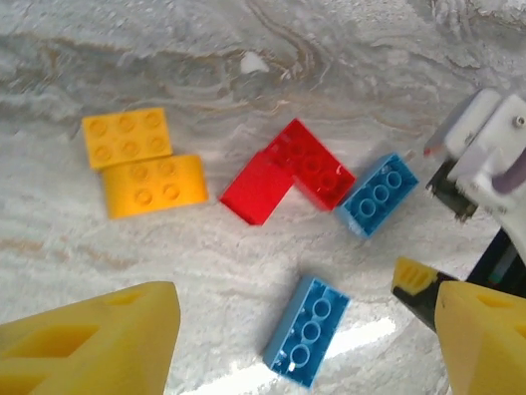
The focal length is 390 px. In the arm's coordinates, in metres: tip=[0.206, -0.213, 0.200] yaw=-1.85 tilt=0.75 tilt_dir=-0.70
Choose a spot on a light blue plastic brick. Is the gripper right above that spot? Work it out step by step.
Light blue plastic brick: pixel (379, 194)
Where the gripper would land: (208, 266)
Error right in the picture ≈ 0.123 m
Error up in the picture ≈ 0.053 m
Picture right, in the arm's axes = (cos(yaw), sin(yaw)) = (cos(-1.85), sin(-1.85)) = (-0.276, -0.961)
Picture up, in the arm's axes = (-sin(yaw), cos(yaw)) = (0.961, -0.276)
Move = error right · picture right + error up · picture up = 0.123 · (-0.276, -0.961) + 0.053 · (0.961, -0.276) = (0.017, -0.133) m
Goal = tip + move = (0.206, -0.213) + (0.017, -0.133) = (0.223, -0.346) m
Length of the move = √(0.017² + (-0.133)²) = 0.134 m
Lined up (within 0.02 m)? 0.134 ≥ 0.02, so no
